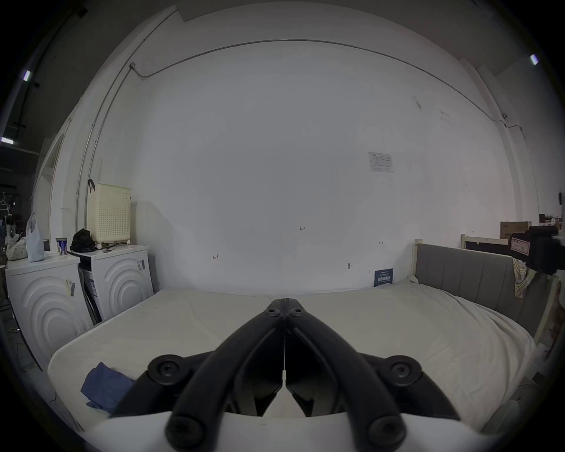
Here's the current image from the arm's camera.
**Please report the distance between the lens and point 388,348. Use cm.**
44.5cm

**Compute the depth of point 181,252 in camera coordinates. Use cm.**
118.6cm

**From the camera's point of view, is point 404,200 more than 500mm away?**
yes

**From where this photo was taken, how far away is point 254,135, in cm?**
116.6cm

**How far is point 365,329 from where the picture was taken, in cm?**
60.8cm

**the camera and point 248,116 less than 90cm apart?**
no

